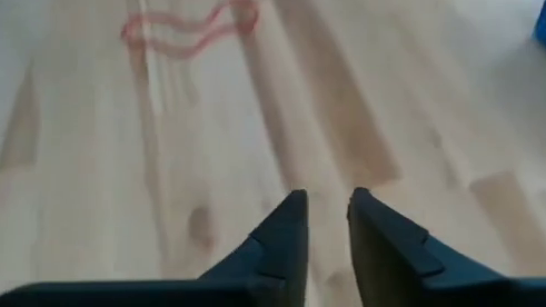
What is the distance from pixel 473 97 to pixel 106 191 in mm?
306

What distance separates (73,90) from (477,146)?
34.7 cm

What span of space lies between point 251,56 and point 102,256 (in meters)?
0.203

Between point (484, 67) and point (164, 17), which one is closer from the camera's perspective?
point (484, 67)

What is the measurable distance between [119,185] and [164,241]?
6.0 cm

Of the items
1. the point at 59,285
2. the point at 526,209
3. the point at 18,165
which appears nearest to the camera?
the point at 59,285

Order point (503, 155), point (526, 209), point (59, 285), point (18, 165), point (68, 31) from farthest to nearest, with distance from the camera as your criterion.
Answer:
point (68, 31) → point (18, 165) → point (503, 155) → point (526, 209) → point (59, 285)

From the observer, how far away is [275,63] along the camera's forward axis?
32.8cm

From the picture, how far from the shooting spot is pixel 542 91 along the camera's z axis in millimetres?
291

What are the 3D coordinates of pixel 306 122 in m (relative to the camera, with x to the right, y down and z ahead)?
(0.028, -0.025, 0.296)

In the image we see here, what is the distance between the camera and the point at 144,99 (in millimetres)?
319

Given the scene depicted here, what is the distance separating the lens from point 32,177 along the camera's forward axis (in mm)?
292

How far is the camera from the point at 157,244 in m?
0.259

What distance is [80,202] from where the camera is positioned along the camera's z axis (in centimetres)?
27.8

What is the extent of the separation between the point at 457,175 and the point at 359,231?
0.212m

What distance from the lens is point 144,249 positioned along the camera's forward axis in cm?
25.8

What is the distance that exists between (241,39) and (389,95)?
0.489 ft

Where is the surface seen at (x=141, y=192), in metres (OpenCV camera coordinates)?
(-0.098, 0.029, 0.278)

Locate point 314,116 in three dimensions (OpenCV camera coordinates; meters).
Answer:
(0.035, -0.031, 0.298)

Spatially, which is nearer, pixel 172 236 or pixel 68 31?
pixel 172 236

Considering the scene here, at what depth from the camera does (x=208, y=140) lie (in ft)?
0.968

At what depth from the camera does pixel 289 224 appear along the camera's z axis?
7.8cm
